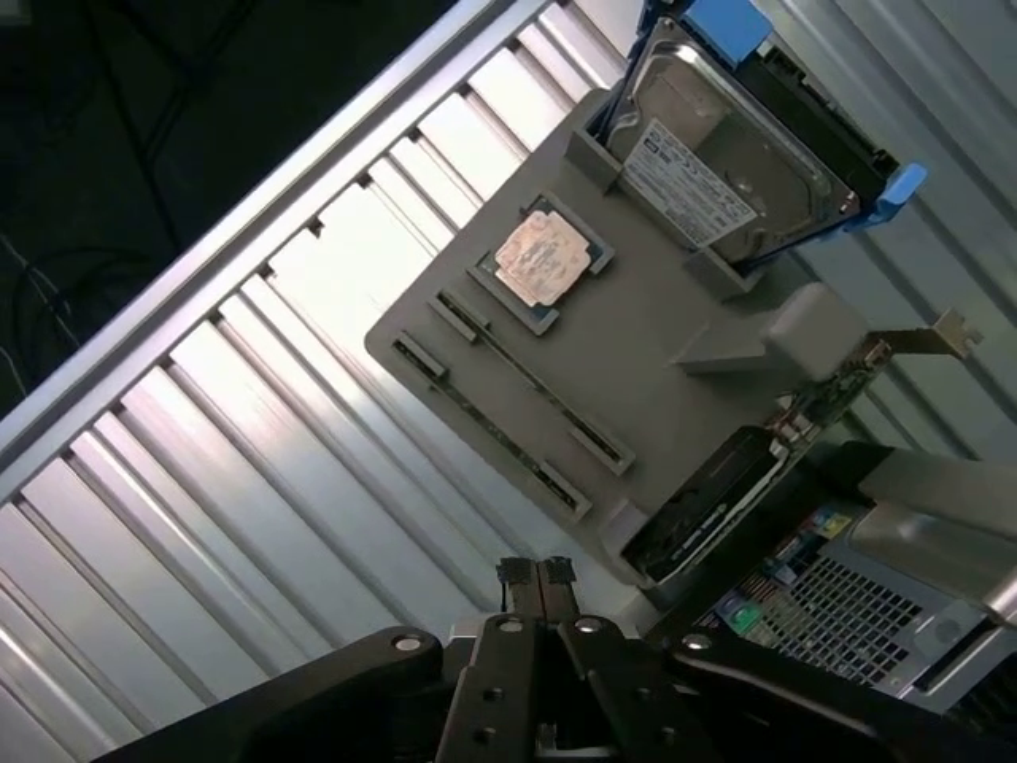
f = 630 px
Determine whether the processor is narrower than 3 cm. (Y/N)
N

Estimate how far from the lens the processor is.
34.8 cm

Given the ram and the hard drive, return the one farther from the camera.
The ram

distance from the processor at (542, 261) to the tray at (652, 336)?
7.7 cm

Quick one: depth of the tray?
36.3 cm

